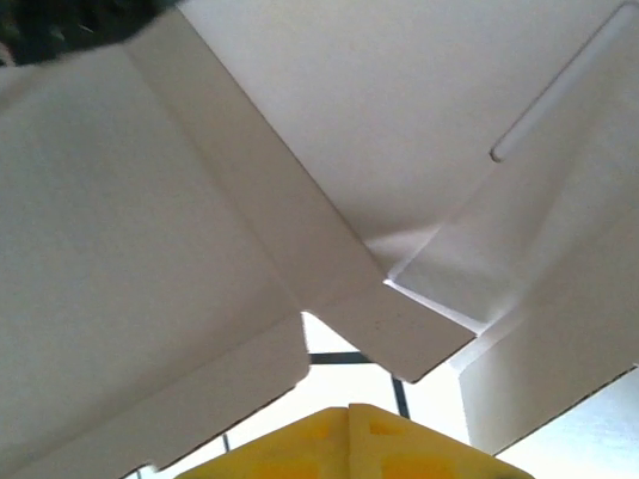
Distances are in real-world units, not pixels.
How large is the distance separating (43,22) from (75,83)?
0.064m

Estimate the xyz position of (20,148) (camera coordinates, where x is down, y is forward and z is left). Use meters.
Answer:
(-0.027, 0.143, 0.088)

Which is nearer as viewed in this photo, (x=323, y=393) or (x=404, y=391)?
(x=404, y=391)

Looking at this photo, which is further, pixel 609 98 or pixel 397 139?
pixel 397 139

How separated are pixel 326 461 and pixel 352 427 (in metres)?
0.011

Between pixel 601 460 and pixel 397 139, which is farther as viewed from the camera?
pixel 397 139

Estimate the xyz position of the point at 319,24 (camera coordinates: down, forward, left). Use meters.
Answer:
(-0.064, 0.144, 0.000)

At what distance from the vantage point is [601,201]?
0.097 metres

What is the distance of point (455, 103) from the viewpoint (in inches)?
4.60

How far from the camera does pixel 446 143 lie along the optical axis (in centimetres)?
12.0

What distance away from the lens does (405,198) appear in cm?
12.9

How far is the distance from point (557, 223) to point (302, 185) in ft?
0.254

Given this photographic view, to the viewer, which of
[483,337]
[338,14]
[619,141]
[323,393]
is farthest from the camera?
[323,393]

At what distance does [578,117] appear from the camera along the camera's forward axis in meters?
0.098

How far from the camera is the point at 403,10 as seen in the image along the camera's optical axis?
124 millimetres

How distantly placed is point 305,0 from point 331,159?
0.160 ft

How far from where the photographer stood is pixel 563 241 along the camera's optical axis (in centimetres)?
10.3

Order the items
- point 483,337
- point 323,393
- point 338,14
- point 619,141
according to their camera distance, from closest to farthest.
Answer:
point 619,141 < point 483,337 < point 338,14 < point 323,393

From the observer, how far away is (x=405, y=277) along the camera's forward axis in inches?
5.20

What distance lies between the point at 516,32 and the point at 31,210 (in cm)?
13.4

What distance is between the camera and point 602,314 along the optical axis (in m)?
0.093

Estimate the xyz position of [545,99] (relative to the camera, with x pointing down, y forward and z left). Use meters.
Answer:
(-0.031, 0.102, -0.050)

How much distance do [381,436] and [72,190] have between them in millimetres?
113
